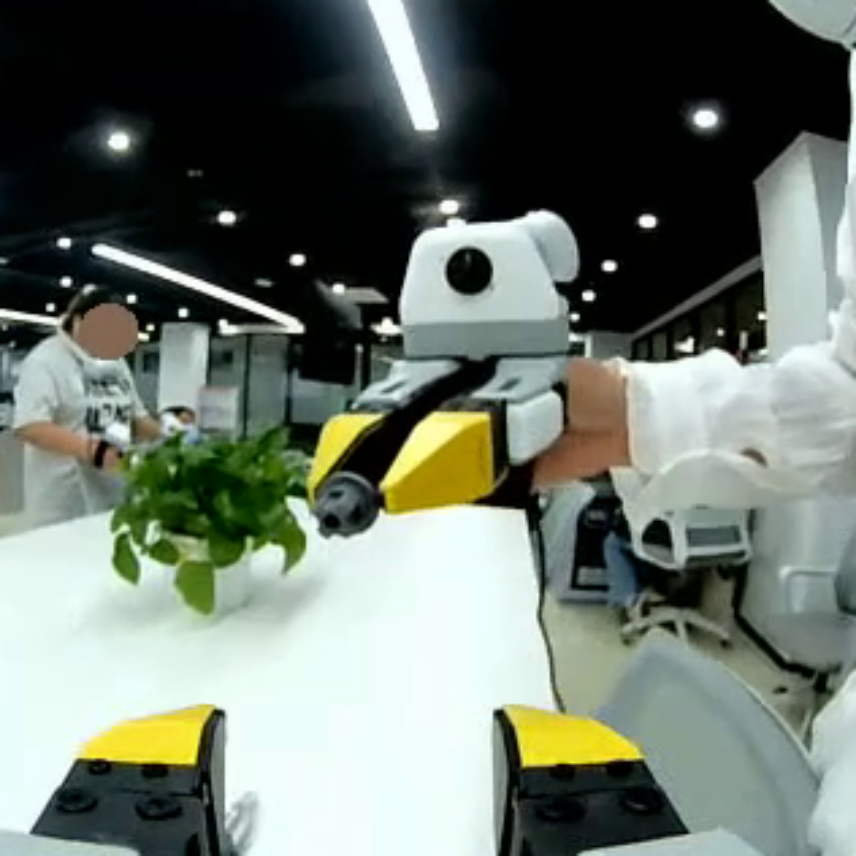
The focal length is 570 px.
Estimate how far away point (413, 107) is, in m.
2.295
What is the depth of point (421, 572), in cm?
115.3
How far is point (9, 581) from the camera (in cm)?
90.9
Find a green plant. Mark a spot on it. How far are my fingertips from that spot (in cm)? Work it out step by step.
Where the fingertips would meet: pixel (363, 737), depth ≈ 11.6 cm
Green plant: pixel (209, 499), depth ≈ 83.3 cm
Forward = object depth - fingertip depth = 83.3 - 11.6 = 71.7 cm
Right of the fingertips ≈ -20.7 cm
Down from the fingertips ≈ -1.4 cm
Total distance = √(forward² + right² + down²) = √(71.7² + (-20.7)² + (-1.4)²) = 74.6 cm
